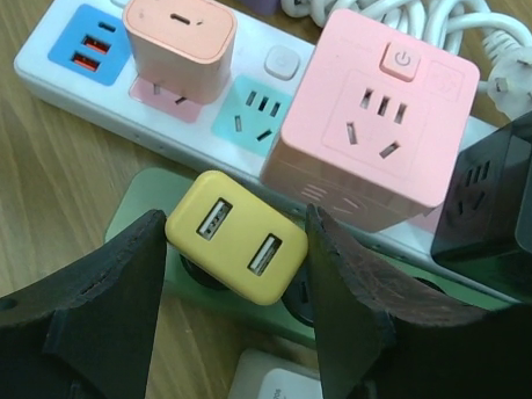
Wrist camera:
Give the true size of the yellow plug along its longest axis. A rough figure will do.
0.04 m
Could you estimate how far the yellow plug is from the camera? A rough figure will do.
0.13 m
